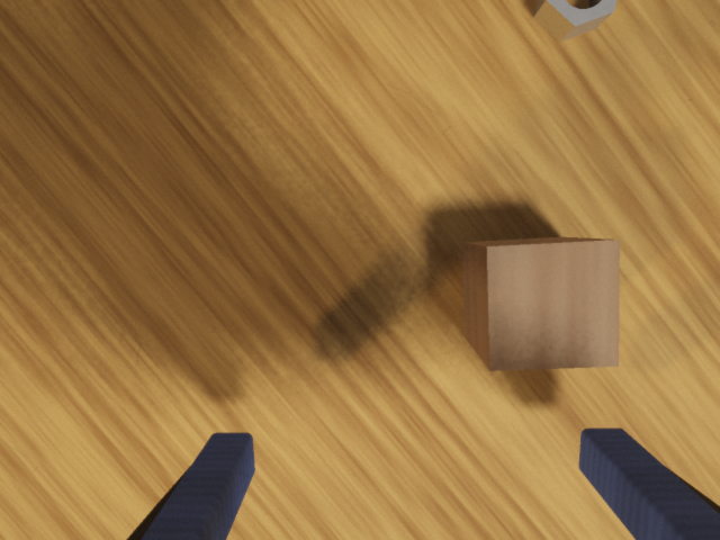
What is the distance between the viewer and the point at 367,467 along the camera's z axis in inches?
4.71

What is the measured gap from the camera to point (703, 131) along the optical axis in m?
0.105

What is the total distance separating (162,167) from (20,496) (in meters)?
0.112

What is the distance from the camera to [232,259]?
115 mm

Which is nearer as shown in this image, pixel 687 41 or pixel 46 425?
pixel 687 41

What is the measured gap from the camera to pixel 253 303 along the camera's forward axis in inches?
4.58

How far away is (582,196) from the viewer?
0.108 meters

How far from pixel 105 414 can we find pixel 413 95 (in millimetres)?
129

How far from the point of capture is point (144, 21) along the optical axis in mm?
110

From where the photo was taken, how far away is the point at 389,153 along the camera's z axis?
110 mm

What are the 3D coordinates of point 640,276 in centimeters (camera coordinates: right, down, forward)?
(7.6, 0.2, 11.0)

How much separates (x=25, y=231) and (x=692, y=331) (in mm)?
189

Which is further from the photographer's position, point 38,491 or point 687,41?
point 38,491

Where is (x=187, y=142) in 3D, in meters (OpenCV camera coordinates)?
(-0.048, -0.035, 0.113)

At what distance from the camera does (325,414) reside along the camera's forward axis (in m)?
0.119

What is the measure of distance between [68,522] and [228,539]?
0.051 metres

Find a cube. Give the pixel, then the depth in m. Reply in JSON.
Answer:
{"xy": [542, 303], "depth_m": 0.085}
